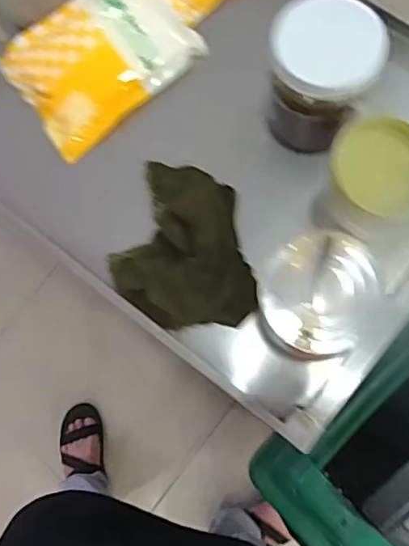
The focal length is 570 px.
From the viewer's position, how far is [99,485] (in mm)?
1218

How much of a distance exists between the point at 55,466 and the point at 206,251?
3.781 ft

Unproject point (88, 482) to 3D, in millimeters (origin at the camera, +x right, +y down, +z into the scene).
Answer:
(-254, 459, 1220)

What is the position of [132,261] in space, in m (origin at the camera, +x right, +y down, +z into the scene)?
(-0.071, -0.011, 0.560)

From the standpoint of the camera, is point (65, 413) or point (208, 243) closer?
point (208, 243)

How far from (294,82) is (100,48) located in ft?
0.745

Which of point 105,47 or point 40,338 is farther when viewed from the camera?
point 40,338

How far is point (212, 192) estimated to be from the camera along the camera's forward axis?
0.548 m

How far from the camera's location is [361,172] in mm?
440

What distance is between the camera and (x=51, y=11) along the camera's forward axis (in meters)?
0.604

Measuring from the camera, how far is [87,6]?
595mm

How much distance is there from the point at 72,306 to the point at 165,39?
1.031 metres

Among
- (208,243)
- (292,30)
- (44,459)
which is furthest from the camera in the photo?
(44,459)

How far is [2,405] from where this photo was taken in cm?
153.7

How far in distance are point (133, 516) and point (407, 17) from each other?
4.984 ft

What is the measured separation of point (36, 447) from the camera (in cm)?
150.5

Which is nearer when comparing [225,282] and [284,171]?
[225,282]

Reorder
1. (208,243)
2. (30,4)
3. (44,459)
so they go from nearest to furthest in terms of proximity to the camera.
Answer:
(208,243)
(30,4)
(44,459)

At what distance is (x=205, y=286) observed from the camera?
54.3 centimetres

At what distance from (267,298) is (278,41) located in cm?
20.9

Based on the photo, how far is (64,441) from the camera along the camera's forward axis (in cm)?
137.0

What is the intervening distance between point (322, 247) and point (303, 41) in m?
0.167

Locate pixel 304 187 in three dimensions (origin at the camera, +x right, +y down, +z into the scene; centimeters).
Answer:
(10.9, -9.4, 63.0)
